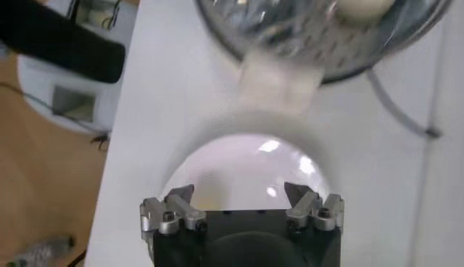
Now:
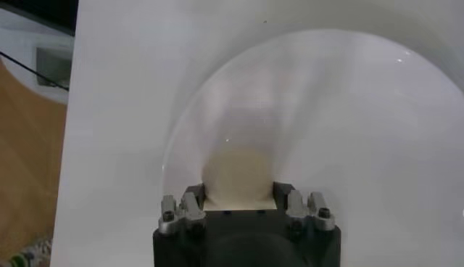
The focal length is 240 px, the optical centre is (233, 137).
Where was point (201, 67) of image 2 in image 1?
[185, 146]
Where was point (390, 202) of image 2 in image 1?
hidden
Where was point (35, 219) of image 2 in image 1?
[30, 228]
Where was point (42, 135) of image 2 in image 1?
[44, 153]
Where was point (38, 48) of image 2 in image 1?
[57, 86]
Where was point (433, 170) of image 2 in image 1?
hidden
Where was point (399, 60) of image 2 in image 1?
[292, 153]
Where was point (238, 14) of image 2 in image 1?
[208, 117]
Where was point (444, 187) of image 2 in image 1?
hidden
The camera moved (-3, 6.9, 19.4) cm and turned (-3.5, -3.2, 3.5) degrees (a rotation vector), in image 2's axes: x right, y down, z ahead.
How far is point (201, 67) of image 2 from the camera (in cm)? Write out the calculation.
In image 1: (185, 146)
Lens distortion: small
Corrected for the turn = (185, 146) rotated by (3.5, 3.2, -3.5) degrees = (199, 134)
Disparity in y = 134 − 67 = 67 px
Pixels from centre = 134 − 137 = -3 px
Depth = (focal length × move down − pixels from centre × move ahead) ÷ disparity = (240 × 6.9 − (-3) × 19.4) ÷ 67 = (1656 − (-58.2)) ÷ 67 = 1714.2 ÷ 67 = 25.6 cm
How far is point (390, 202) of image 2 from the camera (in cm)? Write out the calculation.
In image 1: hidden, so can't triangulate
Estimated depth ≈ 25.0 cm
